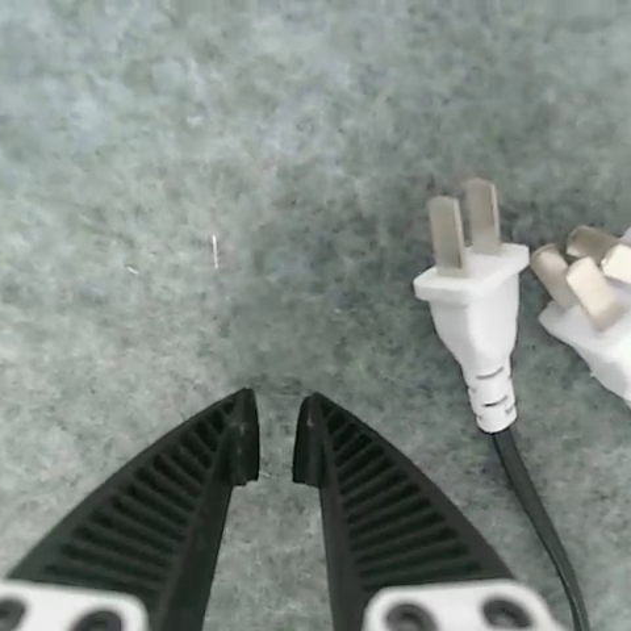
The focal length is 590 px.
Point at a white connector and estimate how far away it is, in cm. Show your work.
Location: (471, 288)
Edges: (427, 301), (517, 308)
Span in pixels = sqrt((517 - 427)**2 + (308 - 301)**2) = 90 px
Real span ~ 1.9 cm
Depth = focal length * real span / span in pixels = 590 * 1.9 / 90 = 12.5 cm
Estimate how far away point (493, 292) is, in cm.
11.6
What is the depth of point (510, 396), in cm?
13.0
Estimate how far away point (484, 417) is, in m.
0.130
